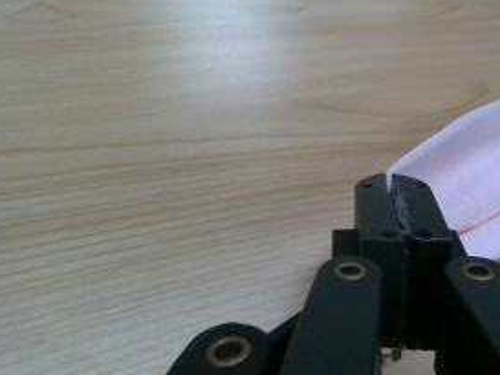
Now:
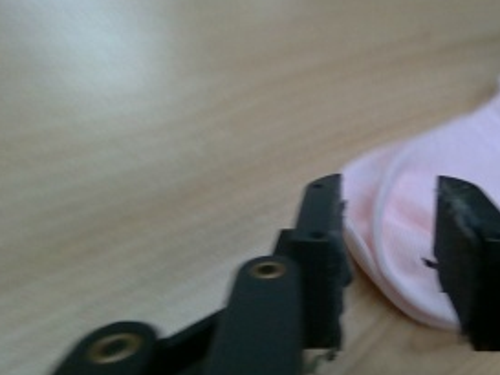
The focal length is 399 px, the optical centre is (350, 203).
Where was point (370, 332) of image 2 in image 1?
out of view
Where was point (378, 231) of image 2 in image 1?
moved
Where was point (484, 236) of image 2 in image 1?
on the gripper
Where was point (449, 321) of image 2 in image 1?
out of view
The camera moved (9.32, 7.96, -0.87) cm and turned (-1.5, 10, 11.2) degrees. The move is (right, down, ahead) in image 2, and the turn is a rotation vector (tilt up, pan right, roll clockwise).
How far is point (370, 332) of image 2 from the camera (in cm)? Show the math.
In image 1: out of view, so can't triangulate
Depth by eye ≈ 11.1 cm
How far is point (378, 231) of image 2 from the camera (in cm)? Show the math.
In image 1: it moved, so can't triangulate
Depth by eye ≈ 10.7 cm
